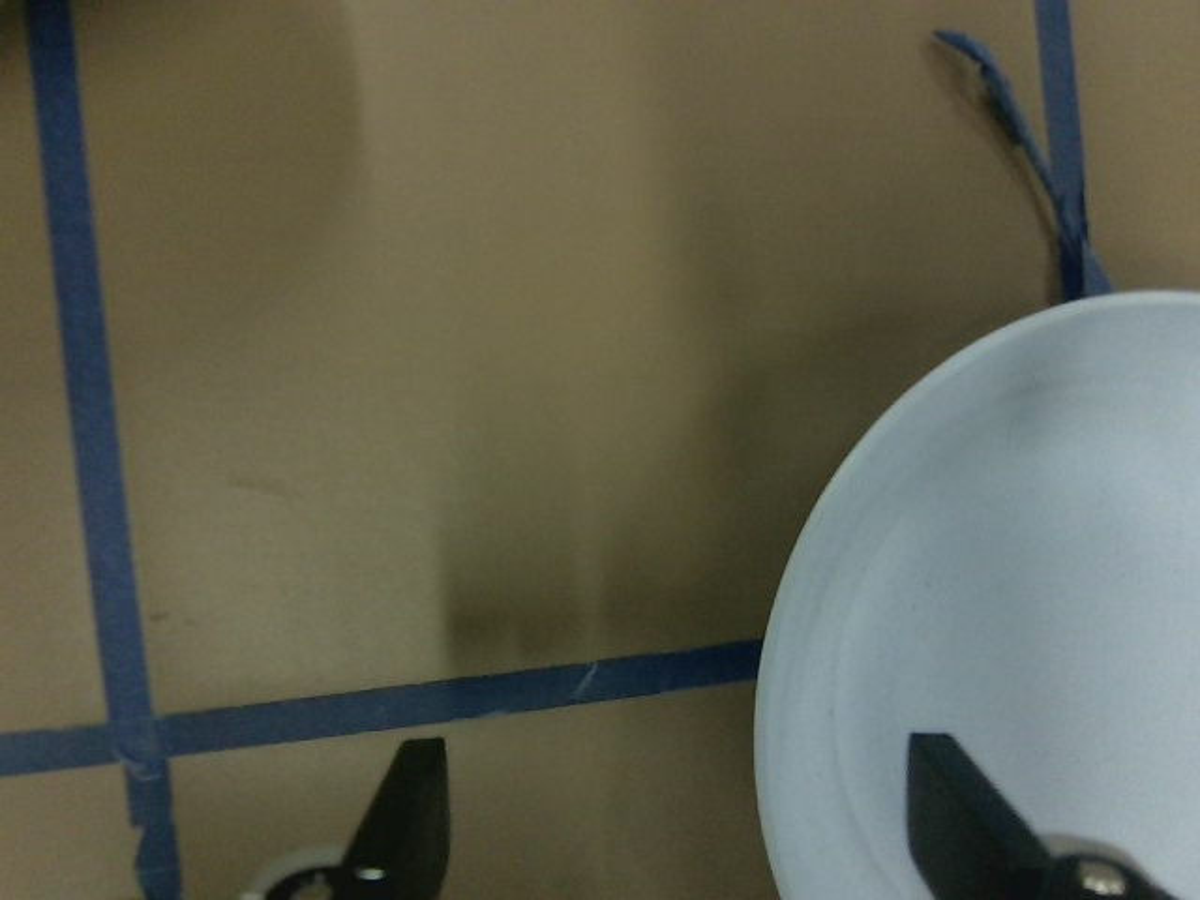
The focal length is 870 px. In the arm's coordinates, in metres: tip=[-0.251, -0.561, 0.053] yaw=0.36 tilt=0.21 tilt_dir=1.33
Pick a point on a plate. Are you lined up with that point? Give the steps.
Plate: pixel (989, 585)
Spot straight below the gripper: (633, 702)
Offset right in the image: about 0.091 m
Offset up in the image: about 0.027 m
Image right, in the arm's axes = (cos(yaw), sin(yaw)) = (cos(0.36), sin(0.36)) = (0.936, 0.352)
Image up, in the arm's axes = (-sin(yaw), cos(yaw)) = (-0.352, 0.936)
Move = offset right * image right + offset up * image up = 0.091 * (0.936, 0.352) + 0.027 * (-0.352, 0.936) = (0.076, 0.057) m
Target = tip + move = (-0.251, -0.561) + (0.076, 0.057) = (-0.175, -0.504) m
Length of the move = sqrt(0.076^2 + 0.057^2) = 0.095 m
Lined up (within 0.02 m)? 0.095 >= 0.02, so no
